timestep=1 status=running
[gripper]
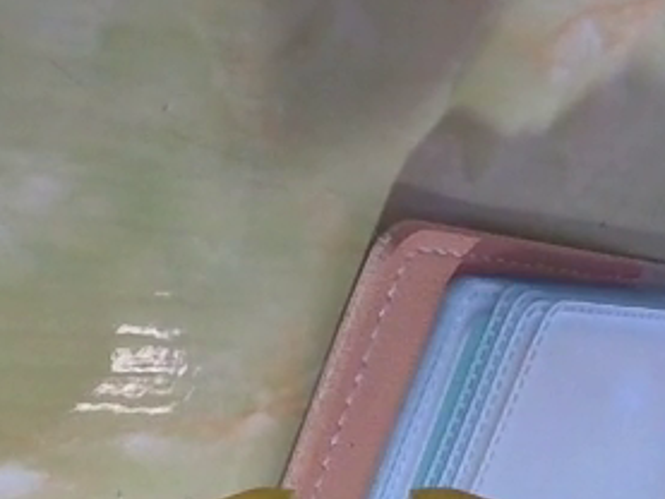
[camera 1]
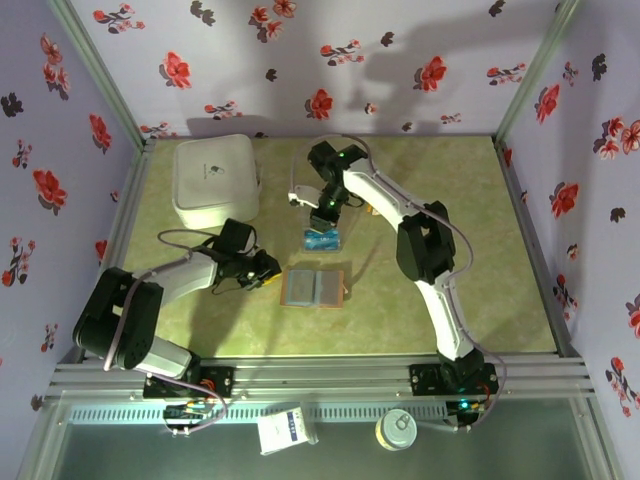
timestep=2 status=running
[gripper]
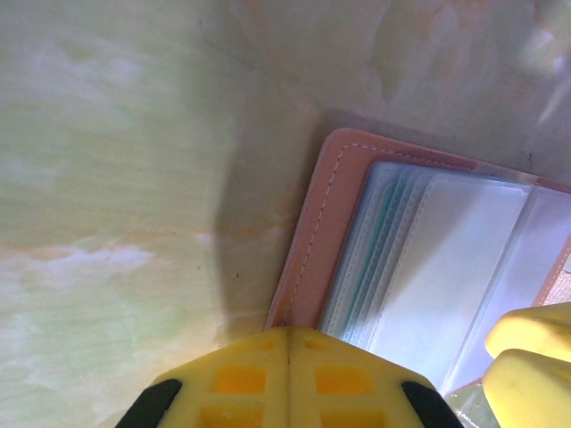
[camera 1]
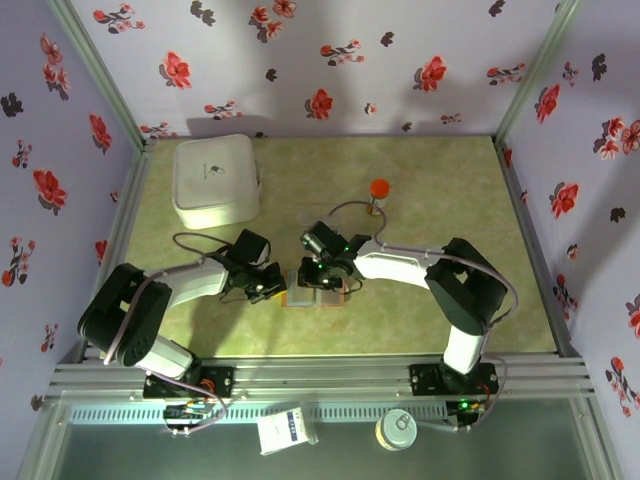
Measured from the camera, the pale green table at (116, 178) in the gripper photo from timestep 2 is 0.06 m away.
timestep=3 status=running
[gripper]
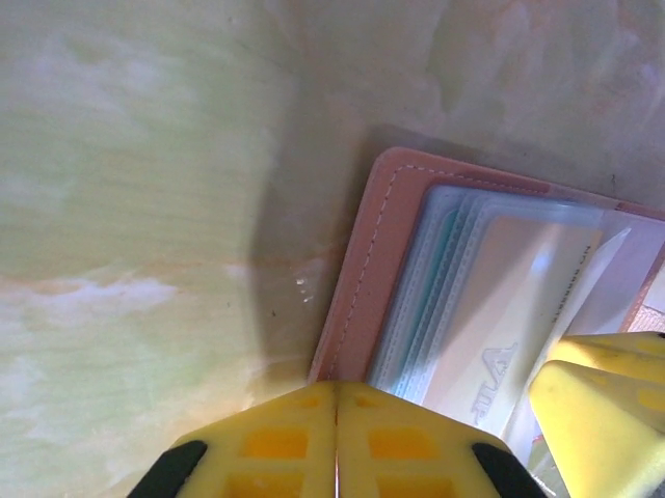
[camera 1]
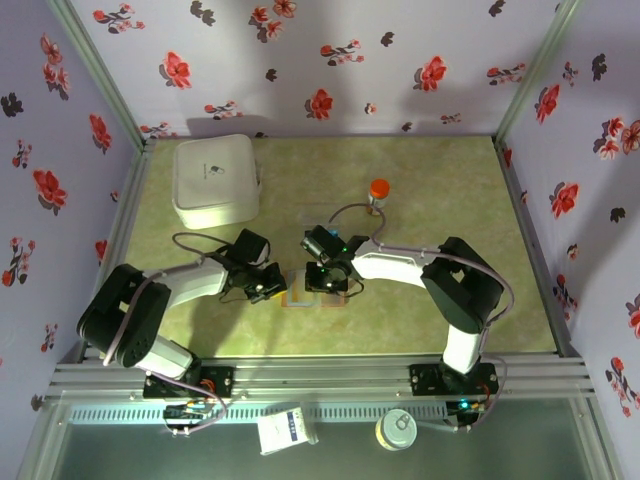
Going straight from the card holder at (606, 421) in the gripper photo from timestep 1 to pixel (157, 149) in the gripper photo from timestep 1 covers 0.08 m.
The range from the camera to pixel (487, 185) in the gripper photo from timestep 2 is 0.10 m.
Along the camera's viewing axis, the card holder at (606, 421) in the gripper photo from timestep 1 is 0.14 m out.
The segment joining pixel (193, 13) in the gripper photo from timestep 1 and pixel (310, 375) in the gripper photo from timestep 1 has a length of 0.05 m.
